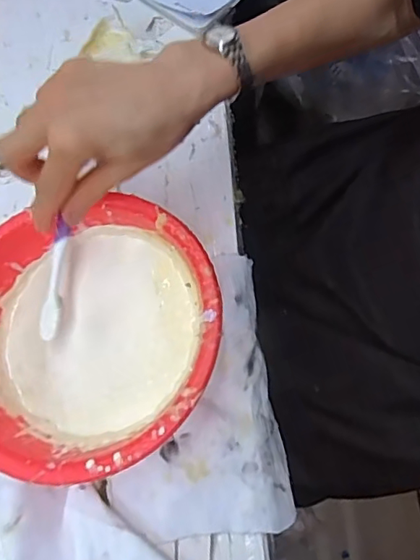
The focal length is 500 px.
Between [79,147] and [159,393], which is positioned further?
[159,393]

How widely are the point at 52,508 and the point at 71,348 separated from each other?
4.20 inches

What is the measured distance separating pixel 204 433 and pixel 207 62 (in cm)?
28.0

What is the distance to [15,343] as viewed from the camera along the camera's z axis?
43.7 cm

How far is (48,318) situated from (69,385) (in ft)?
0.182

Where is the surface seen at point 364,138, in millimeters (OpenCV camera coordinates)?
(163, -149, 492)

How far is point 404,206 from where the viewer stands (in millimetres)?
406

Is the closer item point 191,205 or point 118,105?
point 118,105

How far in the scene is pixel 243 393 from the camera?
1.409ft

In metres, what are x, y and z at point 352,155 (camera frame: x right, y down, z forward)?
(0.149, -0.130, 0.491)

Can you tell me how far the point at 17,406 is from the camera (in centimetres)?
42.1

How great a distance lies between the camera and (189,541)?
1.373 feet

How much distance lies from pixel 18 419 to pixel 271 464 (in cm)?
19.1

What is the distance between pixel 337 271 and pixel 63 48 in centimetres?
36.1

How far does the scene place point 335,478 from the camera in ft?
1.607

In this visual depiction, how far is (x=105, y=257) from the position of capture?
43.5cm

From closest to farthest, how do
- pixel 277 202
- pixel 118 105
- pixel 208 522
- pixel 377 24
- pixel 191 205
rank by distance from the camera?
pixel 118 105, pixel 377 24, pixel 208 522, pixel 191 205, pixel 277 202

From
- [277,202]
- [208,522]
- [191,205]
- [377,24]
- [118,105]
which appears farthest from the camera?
[277,202]

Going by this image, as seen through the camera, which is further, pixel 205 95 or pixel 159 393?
pixel 159 393

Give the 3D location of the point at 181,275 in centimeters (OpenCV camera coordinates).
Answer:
(-2.1, -0.8, 42.2)

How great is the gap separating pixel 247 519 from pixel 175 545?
0.055m

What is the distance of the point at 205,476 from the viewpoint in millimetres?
420

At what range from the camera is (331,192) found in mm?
497
